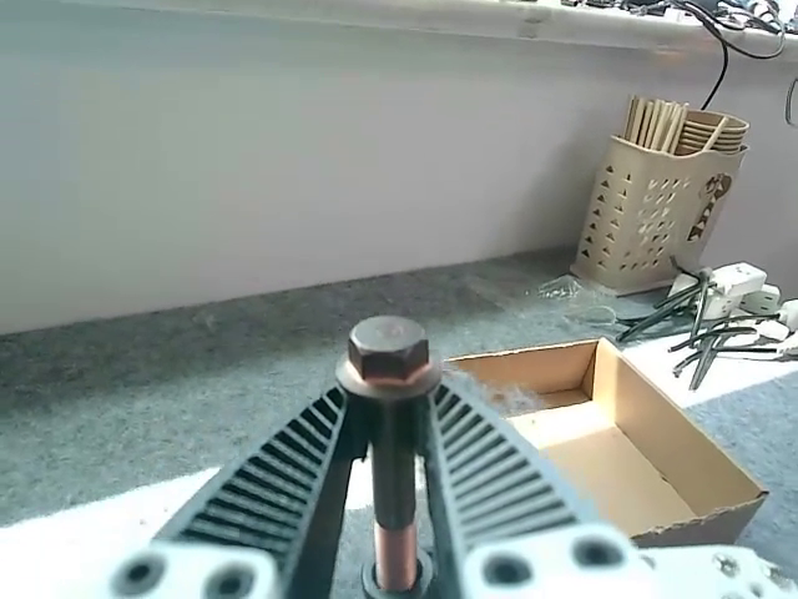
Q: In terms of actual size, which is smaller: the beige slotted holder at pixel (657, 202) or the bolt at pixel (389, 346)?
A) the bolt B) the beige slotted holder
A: A
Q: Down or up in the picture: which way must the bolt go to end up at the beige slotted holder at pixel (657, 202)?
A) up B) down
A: A
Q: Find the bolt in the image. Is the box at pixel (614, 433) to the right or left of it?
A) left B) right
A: B
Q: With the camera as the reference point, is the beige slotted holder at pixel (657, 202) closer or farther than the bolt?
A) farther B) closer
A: A
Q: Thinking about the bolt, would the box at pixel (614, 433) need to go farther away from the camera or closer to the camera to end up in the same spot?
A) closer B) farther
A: A
